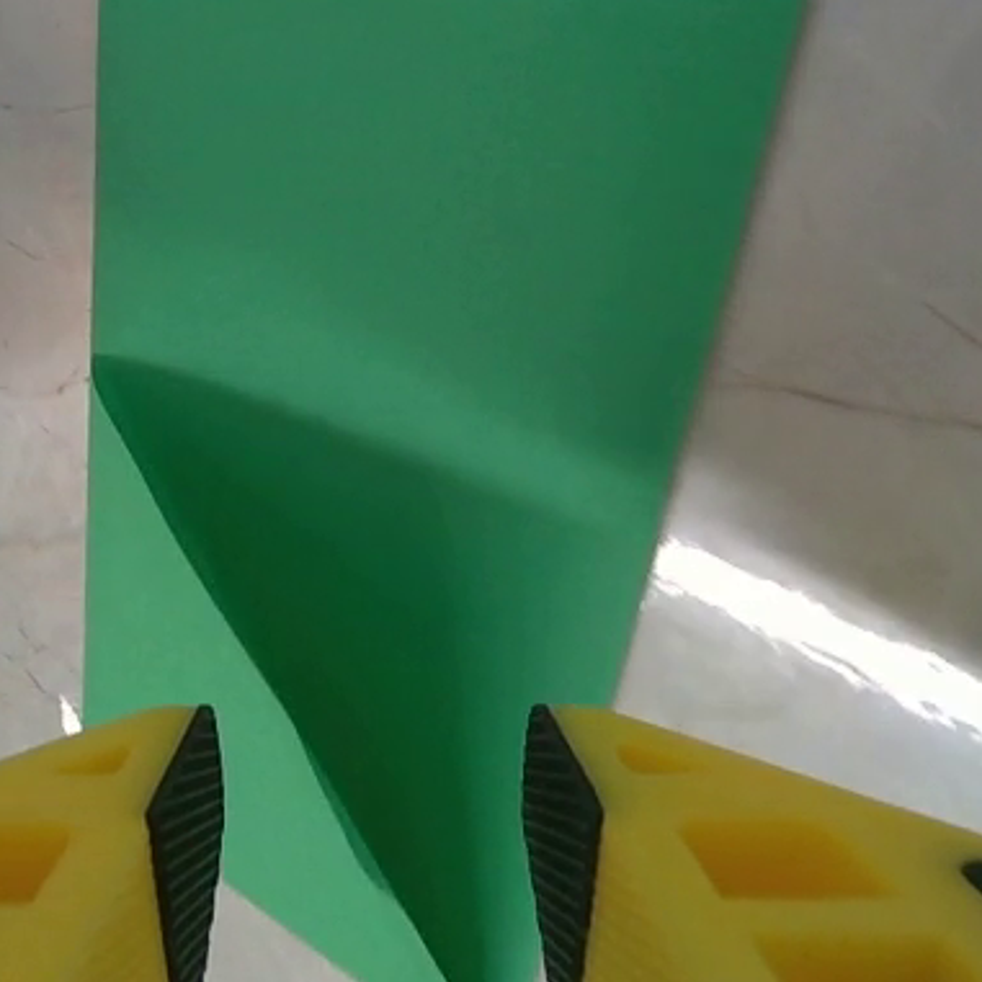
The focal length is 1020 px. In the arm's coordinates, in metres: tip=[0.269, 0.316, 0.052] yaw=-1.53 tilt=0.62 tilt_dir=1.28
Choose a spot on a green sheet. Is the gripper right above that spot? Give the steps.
Green sheet: pixel (452, 14)
Where the gripper would land: (558, 583)
Error right in the image: about -0.015 m
Error up in the image: about 0.068 m
Image right, in the arm's axes = (cos(yaw), sin(yaw)) = (cos(-1.53), sin(-1.53)) = (0.041, -0.999)
Image up, in the arm's axes = (-sin(yaw), cos(yaw)) = (0.999, 0.041)
Move = error right * image right + error up * image up = -0.015 * (0.041, -0.999) + 0.068 * (0.999, 0.041) = (0.067, 0.018) m
New position = tip + move = (0.269, 0.316) + (0.067, 0.018) = (0.336, 0.334) m
Distance to move = sqrt(0.067^2 + 0.018^2) = 0.069 m
Lined up (within 0.02 m)? 0.069 >= 0.02, so no
